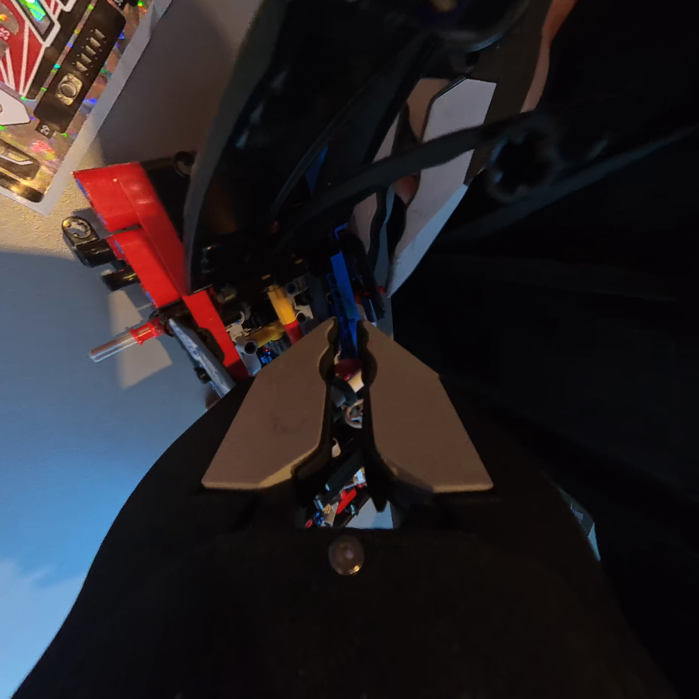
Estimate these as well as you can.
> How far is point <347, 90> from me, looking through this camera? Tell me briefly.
Close to 2.4 inches.
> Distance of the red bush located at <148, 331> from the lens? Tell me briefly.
Maybe 4.2 inches.
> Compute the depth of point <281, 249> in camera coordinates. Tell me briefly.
Maybe 4.2 inches.
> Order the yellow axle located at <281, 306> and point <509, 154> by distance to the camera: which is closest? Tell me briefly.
The yellow axle located at <281, 306> is nearer.
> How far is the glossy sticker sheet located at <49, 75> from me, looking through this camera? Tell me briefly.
I'd say 3.9 inches.
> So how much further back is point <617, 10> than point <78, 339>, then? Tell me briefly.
Point <617, 10> is 2.0 inches farther back.
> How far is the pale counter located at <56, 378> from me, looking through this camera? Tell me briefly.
The camera is 4.6 inches from the pale counter located at <56, 378>.
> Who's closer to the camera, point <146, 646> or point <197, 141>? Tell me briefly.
Closer: point <146, 646>
